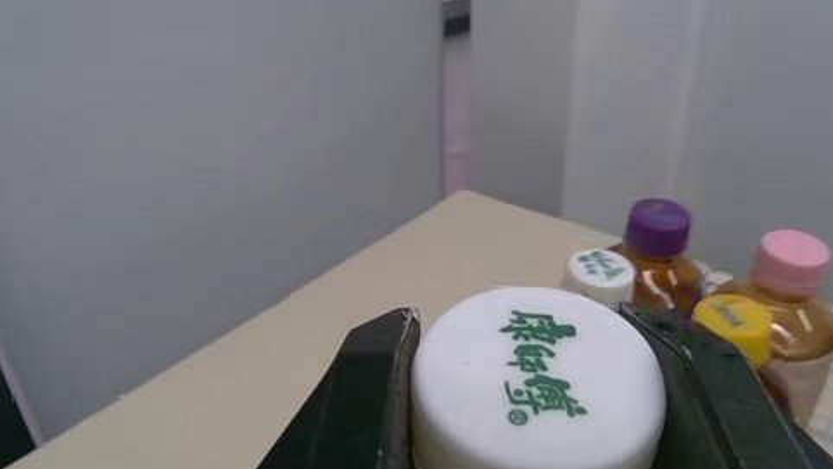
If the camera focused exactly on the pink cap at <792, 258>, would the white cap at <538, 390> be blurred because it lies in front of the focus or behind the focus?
in front of the focus
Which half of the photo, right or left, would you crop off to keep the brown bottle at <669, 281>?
left
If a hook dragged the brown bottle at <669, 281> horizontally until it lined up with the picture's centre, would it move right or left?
left
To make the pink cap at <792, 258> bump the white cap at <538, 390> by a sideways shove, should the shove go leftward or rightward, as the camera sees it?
leftward
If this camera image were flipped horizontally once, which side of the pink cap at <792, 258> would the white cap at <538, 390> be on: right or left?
right
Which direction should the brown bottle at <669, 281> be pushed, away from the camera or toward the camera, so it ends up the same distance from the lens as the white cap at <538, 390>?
toward the camera
